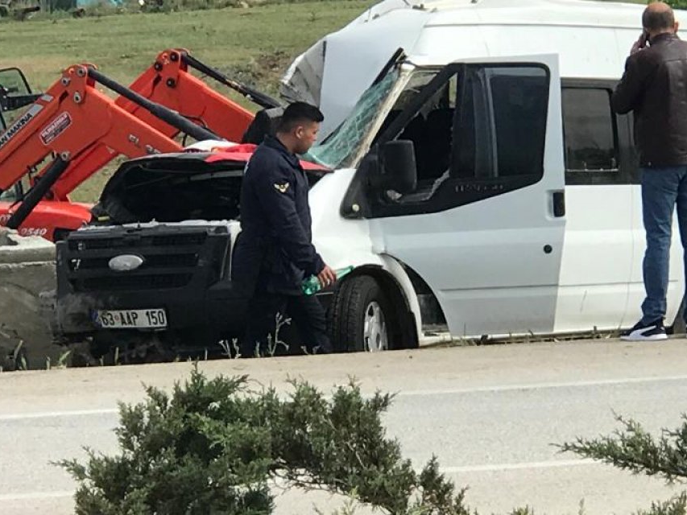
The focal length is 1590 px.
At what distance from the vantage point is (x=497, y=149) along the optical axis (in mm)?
10773

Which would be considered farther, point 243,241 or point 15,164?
point 15,164

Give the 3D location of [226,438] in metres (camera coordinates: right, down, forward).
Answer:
(-0.37, 0.57, 5.01)

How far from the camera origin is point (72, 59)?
35611mm

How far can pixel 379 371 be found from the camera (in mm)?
9530

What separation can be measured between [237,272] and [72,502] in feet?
10.7

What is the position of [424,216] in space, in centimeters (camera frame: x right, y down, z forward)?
(53, -27, 1054)

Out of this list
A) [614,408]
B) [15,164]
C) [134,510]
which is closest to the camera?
[134,510]

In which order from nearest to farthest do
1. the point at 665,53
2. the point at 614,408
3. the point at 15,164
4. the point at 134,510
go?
the point at 134,510, the point at 614,408, the point at 665,53, the point at 15,164

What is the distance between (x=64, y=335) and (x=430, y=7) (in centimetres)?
360

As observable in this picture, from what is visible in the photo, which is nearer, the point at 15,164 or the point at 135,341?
the point at 135,341

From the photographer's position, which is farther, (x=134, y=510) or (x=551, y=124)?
(x=551, y=124)

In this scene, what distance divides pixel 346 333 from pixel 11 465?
123 inches

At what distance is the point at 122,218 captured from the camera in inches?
425

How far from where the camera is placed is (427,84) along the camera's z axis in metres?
10.7

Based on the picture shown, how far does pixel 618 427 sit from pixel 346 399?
3077mm

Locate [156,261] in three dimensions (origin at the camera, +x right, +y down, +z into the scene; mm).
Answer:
(-1176, 23, 10025)

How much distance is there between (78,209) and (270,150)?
14.1 feet

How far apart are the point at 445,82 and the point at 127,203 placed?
2.32 m

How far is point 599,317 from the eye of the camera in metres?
11.3

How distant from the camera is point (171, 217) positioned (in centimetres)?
1092

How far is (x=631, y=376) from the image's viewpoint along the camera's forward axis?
9.39 m

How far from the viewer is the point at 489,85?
10.7m
